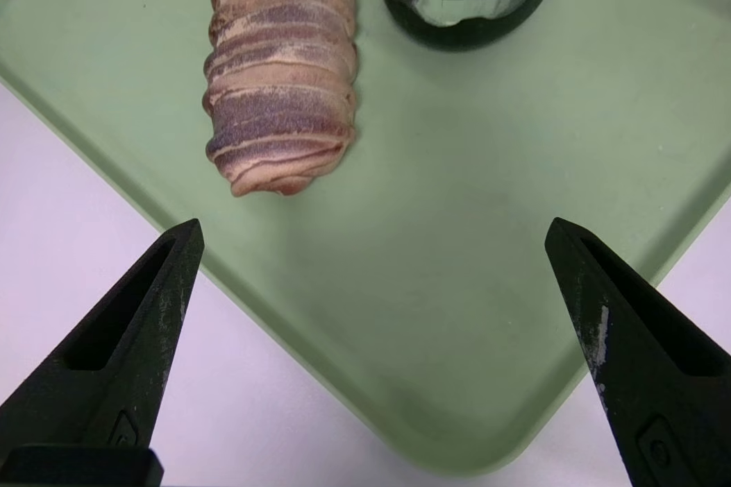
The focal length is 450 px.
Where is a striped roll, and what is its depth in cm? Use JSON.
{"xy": [281, 97], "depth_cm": 18.1}
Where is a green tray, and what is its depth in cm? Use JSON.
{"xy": [476, 277], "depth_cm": 19.2}
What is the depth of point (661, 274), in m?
0.17
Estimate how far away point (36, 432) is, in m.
0.06
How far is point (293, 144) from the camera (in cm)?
18.2
